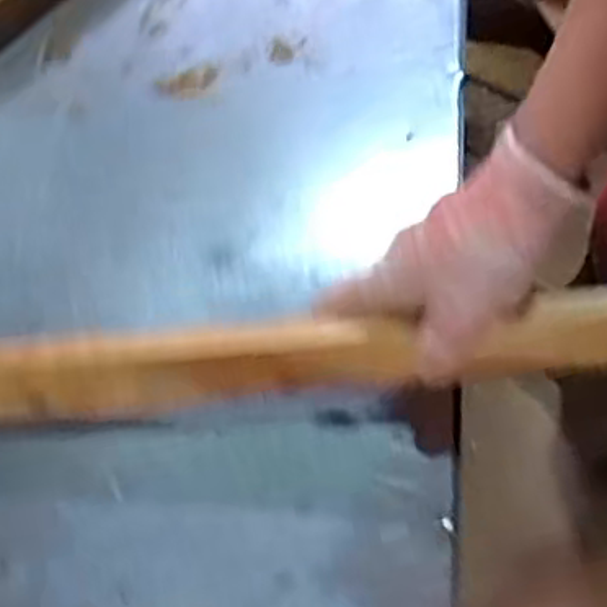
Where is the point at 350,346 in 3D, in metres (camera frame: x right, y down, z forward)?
(0.027, 0.024, 0.557)

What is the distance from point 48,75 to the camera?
71.3 centimetres

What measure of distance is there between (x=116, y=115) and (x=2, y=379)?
0.209 meters

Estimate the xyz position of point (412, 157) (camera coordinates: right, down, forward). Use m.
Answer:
(0.078, -0.105, 0.684)

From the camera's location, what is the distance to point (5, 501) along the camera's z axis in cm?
63.1

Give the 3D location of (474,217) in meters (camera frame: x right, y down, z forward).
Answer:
(0.090, -0.046, 0.506)

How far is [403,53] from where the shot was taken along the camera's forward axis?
27.53 inches

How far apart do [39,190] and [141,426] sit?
0.620ft

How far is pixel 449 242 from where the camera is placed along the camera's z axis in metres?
0.513

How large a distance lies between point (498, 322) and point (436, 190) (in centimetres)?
16.9

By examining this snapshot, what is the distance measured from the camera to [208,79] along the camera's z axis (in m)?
0.706

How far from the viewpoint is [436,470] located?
607 millimetres

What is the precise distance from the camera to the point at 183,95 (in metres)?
0.705

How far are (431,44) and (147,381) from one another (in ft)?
1.048

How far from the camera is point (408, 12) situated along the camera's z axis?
0.709 meters

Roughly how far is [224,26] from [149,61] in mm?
60

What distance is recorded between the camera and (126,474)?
2.067 ft

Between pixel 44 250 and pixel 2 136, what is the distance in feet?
0.286
